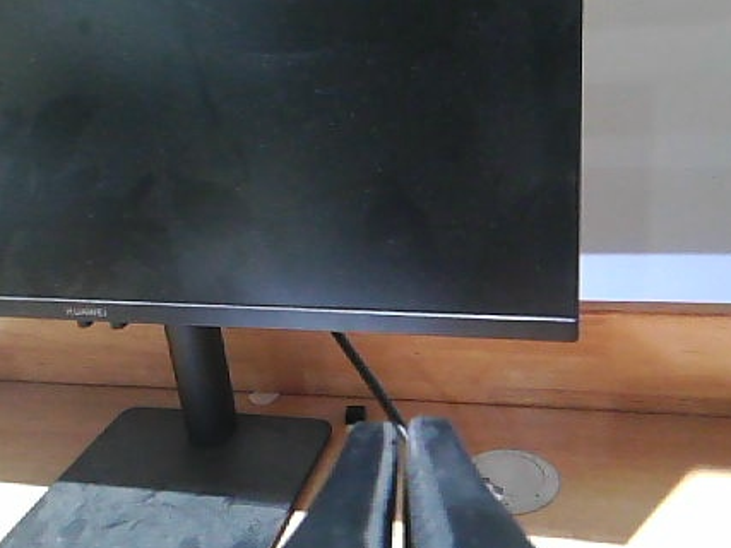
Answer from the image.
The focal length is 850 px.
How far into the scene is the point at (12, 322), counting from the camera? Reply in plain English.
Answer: Maybe 0.737 metres.
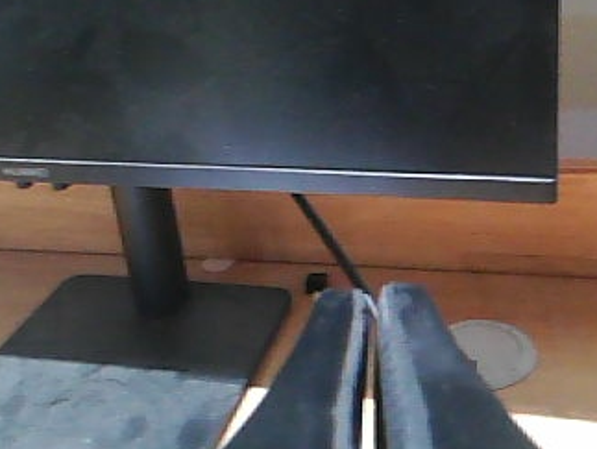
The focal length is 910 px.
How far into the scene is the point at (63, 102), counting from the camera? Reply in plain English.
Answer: Maybe 0.464 metres.
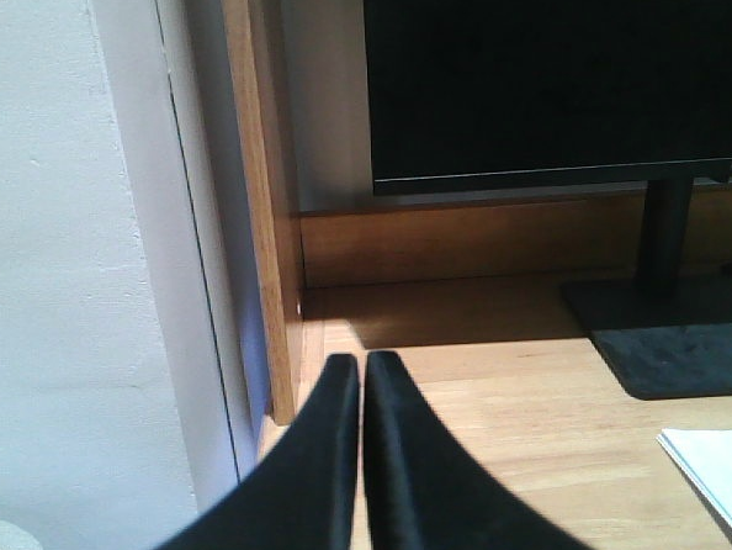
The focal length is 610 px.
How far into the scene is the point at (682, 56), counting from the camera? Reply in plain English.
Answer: Maybe 0.405 metres.
